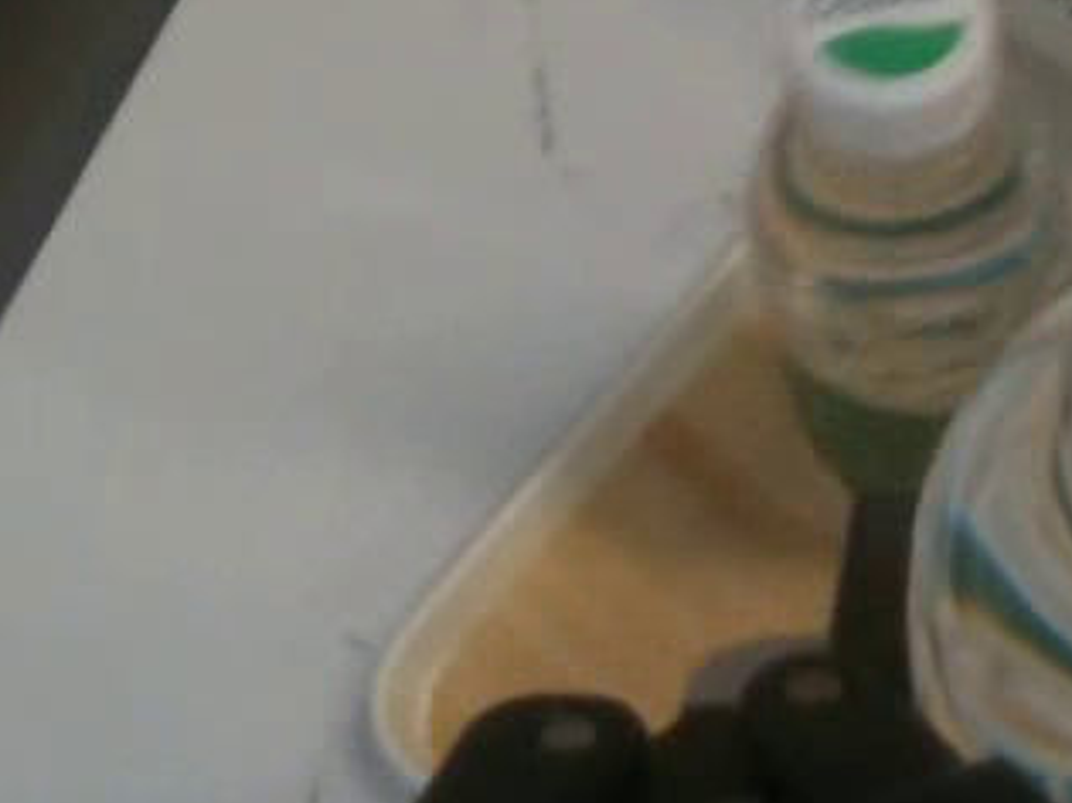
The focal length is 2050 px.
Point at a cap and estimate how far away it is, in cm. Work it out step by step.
Position in the image: (893, 28)
Endpoints: (787, 45), (998, 45)
Apparent size = 998 - 787 = 211 px
Real size ≈ 3.2 cm
Depth = focal length × real size / apparent size = 2050 × 3.2 / 211 = 31.1 cm
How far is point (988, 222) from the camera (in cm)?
33.6
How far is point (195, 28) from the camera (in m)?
0.55
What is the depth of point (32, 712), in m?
0.47
